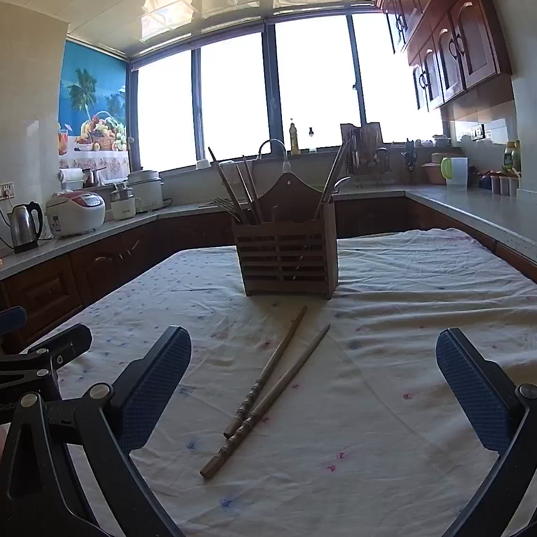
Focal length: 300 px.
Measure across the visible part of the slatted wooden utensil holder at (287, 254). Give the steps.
True size ≈ 19.2 cm
Opposite edges: (281, 175), (287, 293)
Size in pixels = √((287 - 281)² + (293 - 175)²) = 118 px
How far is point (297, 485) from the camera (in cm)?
14.3
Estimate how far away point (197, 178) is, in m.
2.16
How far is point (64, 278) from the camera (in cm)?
89.9
